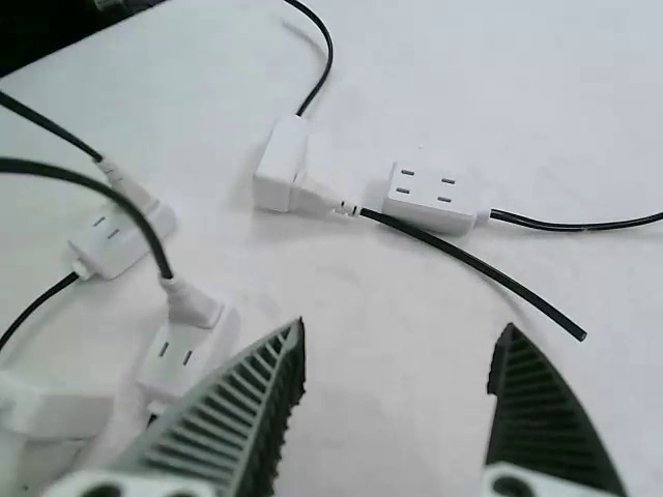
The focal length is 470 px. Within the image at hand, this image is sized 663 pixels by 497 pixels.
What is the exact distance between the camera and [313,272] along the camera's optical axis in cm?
21.3

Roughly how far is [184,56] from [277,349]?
206 mm

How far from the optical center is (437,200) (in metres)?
0.22

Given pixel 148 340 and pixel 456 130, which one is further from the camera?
pixel 456 130

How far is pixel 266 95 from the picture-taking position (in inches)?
9.88

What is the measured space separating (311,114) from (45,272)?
0.15 metres

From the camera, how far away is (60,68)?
0.864ft

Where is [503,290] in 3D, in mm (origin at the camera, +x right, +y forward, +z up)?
(80, 208, -21)

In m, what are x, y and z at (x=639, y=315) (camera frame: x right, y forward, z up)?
(0.138, 0.205, -0.031)

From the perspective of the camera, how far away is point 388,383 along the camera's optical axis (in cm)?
19.5

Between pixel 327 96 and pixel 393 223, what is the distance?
3.15 inches

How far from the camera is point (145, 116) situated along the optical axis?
248 mm

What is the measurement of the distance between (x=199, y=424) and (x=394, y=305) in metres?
0.13

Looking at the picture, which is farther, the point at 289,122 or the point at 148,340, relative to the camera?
the point at 289,122

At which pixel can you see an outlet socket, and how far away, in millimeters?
(433, 196), 219 millimeters

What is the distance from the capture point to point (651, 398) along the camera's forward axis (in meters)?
0.19

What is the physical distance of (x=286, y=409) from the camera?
0.11 meters

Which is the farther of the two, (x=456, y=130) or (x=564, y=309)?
(x=456, y=130)

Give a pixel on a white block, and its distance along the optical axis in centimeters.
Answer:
(36, 409), 16.6 centimeters
